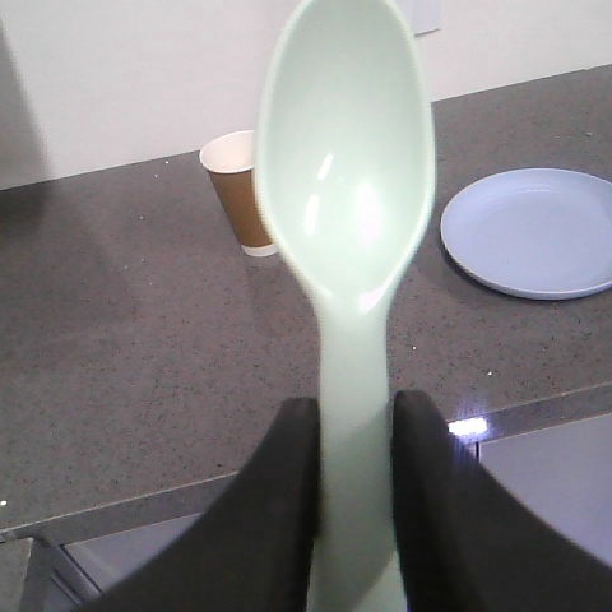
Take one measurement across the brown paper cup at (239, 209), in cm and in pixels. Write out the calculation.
Real size ≈ 14.1 cm
Edge pixels: (224, 135), (248, 254)
Size in pixels = √((248 − 224)² + (254 − 135)²) = 121 px
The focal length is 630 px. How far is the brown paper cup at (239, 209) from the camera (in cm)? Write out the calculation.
Depth = focal length × real size / size in pixels = 630 × 14.1 / 121 = 73.4 cm
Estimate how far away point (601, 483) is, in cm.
68.7
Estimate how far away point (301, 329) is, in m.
0.658
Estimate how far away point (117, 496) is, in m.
0.538
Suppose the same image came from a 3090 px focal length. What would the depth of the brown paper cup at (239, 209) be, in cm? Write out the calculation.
Depth = focal length × real size / size in pixels = 3090 × 14.1 / 121 = 360.1 cm
